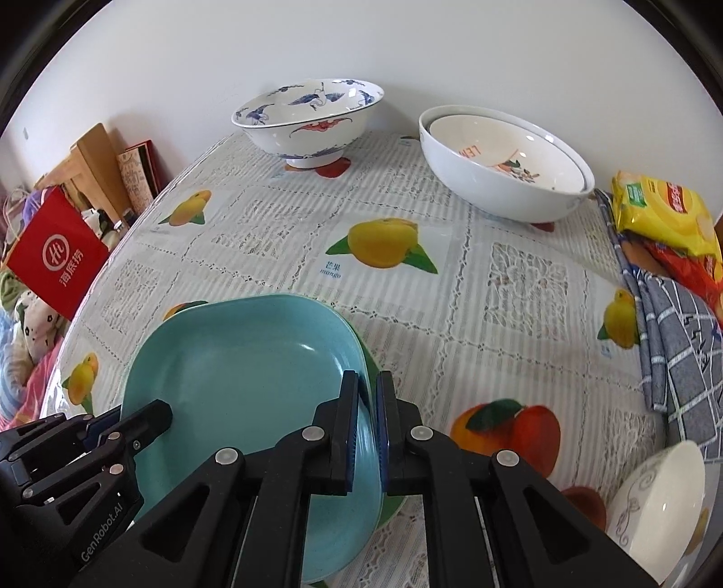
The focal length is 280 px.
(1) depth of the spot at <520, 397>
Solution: I'd say 162 millimeters.
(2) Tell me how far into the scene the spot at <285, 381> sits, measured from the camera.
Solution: Roughly 142 millimeters.
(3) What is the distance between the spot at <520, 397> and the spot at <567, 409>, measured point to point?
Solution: Straight line: 44 millimeters.
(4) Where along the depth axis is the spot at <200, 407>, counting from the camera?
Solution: Maybe 135 millimeters.
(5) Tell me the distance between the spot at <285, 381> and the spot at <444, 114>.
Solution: Roughly 325 millimeters in a straight line.
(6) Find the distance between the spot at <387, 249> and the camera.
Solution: 220 millimeters.
